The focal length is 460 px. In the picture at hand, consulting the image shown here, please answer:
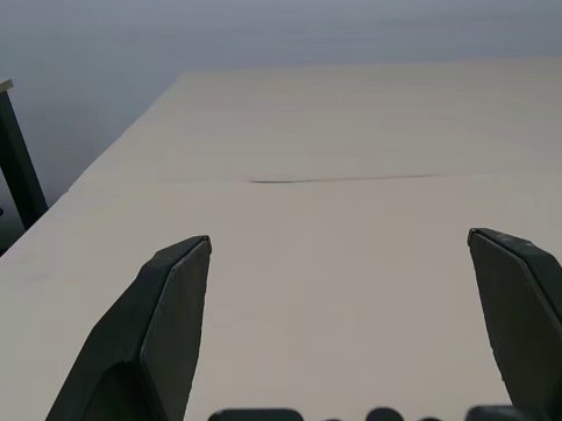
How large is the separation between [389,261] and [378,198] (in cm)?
10.1

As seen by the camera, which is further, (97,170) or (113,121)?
(113,121)

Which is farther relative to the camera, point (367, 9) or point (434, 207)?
point (367, 9)

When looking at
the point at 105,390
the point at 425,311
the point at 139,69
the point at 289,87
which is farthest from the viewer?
the point at 139,69

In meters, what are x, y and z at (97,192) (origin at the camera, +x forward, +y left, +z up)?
(0.470, 0.183, 0.018)

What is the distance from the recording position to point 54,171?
1341mm

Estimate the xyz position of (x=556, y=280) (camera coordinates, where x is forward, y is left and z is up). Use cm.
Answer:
(8.9, -5.6, -1.4)

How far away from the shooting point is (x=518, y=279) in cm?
9.6

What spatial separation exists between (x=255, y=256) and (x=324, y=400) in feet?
0.465

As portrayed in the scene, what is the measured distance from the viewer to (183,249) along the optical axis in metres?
0.113

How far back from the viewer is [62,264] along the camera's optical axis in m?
0.353

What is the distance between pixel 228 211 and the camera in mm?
415

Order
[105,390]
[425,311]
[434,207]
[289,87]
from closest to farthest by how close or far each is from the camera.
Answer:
[105,390]
[425,311]
[434,207]
[289,87]

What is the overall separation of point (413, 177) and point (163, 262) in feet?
1.264

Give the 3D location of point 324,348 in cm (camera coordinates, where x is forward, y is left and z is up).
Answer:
(25.4, -2.4, -7.7)

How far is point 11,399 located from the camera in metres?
0.238

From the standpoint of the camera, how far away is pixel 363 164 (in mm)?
489

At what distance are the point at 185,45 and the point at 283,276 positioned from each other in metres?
0.860

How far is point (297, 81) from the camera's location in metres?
0.856

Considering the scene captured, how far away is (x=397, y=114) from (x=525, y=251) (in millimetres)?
568

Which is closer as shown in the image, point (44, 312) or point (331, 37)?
point (44, 312)

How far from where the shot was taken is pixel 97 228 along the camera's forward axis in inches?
15.81

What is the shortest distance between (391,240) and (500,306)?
0.826ft
